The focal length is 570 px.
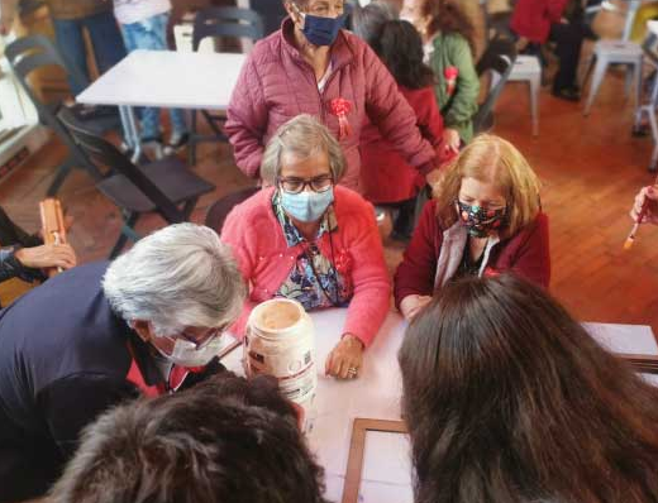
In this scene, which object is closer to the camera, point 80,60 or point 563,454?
point 563,454

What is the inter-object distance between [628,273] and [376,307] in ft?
1.97

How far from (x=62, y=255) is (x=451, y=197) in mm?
825

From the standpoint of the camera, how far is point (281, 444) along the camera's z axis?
69 cm

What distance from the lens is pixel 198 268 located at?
97cm

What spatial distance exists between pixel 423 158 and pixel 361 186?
0.22 m

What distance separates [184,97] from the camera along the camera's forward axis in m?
2.69

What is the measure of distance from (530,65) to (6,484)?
78.3 inches

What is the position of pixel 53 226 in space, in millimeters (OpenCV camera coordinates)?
(-565, -50, 1201)

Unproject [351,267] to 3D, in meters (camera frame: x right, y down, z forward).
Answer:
(0.06, 0.04, 1.50)

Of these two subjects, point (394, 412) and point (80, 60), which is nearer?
point (394, 412)

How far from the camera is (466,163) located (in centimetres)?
126

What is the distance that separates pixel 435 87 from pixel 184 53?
151 centimetres

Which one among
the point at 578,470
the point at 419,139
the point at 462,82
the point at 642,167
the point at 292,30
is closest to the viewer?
the point at 578,470

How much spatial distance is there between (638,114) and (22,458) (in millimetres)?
1503

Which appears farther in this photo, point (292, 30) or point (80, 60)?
point (80, 60)

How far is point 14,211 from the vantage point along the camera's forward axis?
1094 mm

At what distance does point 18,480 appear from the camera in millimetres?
1053

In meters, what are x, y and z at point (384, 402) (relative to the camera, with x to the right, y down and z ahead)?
(0.12, 0.33, 1.21)

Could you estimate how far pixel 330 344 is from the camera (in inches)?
54.0

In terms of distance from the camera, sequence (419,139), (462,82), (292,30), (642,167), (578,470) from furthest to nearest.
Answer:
(462,82)
(419,139)
(292,30)
(642,167)
(578,470)

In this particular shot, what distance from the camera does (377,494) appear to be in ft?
3.30

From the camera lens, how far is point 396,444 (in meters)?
1.09
